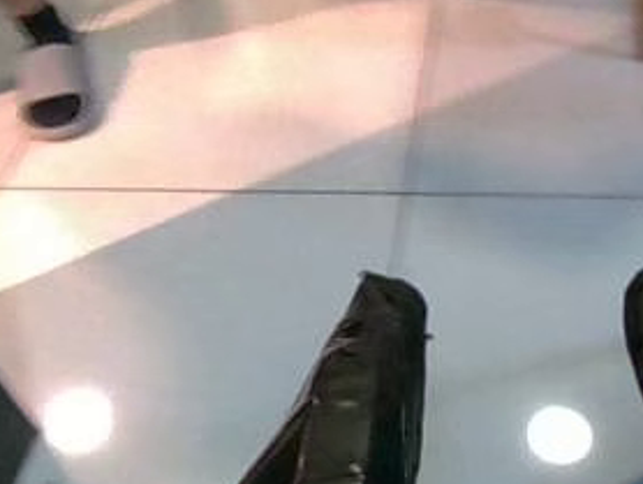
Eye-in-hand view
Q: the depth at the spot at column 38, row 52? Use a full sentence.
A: Along the camera's viewing axis, the spot at column 38, row 52 is 134.3 cm out.
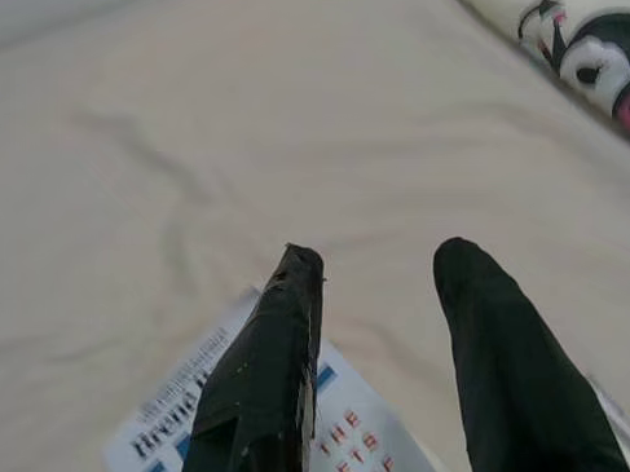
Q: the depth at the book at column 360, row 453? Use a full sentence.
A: Along the camera's viewing axis, the book at column 360, row 453 is 25.7 cm out.
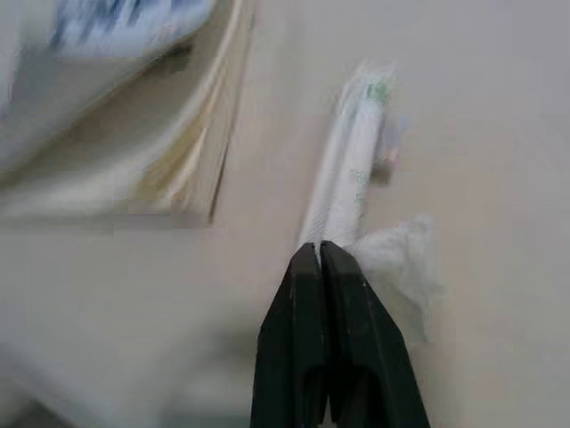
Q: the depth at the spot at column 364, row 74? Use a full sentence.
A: Along the camera's viewing axis, the spot at column 364, row 74 is 14.6 cm out.
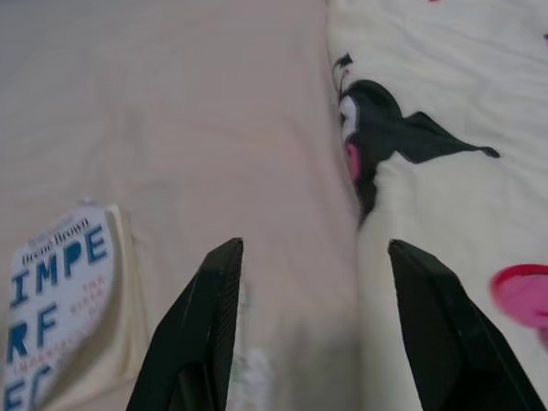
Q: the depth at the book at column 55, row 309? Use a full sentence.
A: Along the camera's viewing axis, the book at column 55, row 309 is 38.0 cm out.
